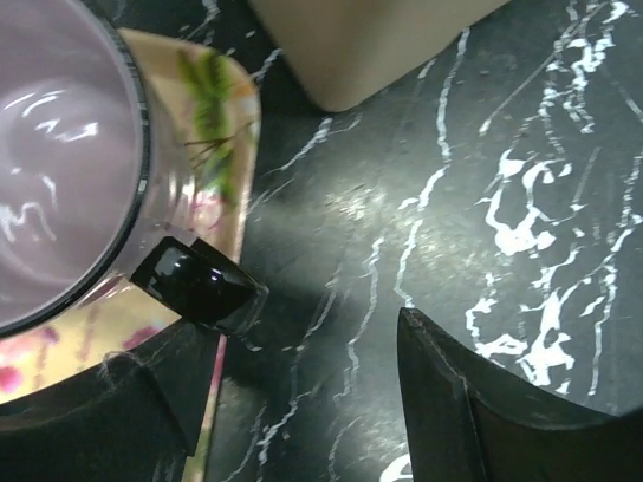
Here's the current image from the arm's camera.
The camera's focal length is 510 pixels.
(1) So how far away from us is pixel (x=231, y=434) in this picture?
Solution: 8.0in
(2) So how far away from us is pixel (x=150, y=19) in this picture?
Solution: 7.9in
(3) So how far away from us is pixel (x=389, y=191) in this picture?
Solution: 8.2in
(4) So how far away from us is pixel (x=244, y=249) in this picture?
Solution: 8.0in
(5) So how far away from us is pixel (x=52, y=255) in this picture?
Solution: 6.8in
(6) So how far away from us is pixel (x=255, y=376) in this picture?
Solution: 8.0in
